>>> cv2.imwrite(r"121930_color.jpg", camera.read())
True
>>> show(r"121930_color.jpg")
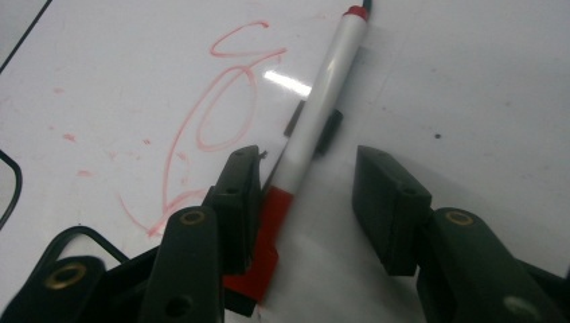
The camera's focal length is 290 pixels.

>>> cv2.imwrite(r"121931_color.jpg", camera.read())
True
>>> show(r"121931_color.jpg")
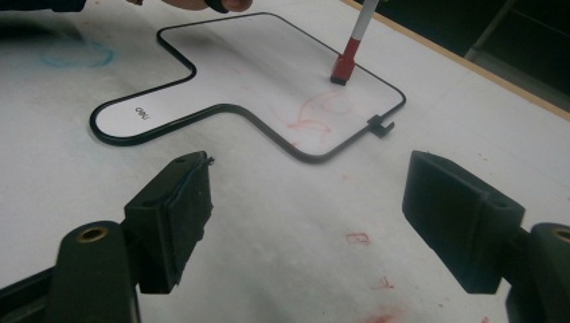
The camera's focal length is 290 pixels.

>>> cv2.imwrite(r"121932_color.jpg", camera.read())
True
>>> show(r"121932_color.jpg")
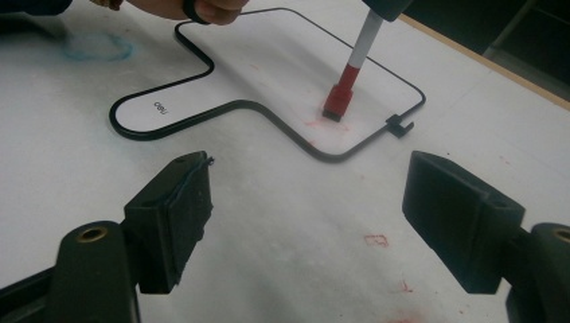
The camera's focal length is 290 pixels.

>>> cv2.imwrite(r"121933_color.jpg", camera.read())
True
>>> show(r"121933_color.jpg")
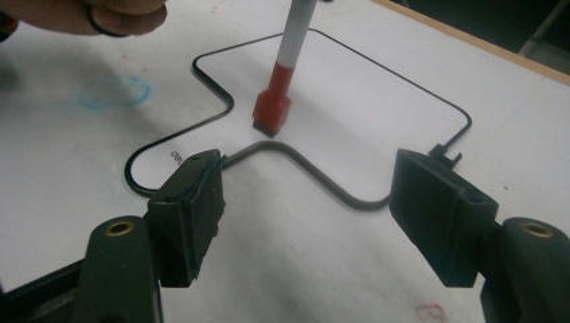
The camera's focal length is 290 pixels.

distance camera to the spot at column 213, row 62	260 millimeters.
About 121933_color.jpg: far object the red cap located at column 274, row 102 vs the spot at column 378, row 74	The spot at column 378, row 74.
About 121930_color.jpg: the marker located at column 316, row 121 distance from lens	112 millimeters.
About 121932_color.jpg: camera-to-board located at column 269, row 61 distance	264 millimeters.
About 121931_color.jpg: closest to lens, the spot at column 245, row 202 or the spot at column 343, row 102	The spot at column 245, row 202.
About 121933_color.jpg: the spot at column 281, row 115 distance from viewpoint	159 millimeters.
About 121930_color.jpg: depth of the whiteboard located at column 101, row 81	159 millimeters.
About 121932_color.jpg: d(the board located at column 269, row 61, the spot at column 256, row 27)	65 millimeters.
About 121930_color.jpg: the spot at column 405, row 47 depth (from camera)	119 millimeters.
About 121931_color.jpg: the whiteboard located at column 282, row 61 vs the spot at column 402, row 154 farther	The whiteboard located at column 282, row 61.
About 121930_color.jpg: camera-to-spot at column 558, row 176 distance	93 millimeters.
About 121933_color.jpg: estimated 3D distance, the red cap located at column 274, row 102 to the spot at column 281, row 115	8 millimeters.
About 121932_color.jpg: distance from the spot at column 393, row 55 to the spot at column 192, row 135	263 millimeters.
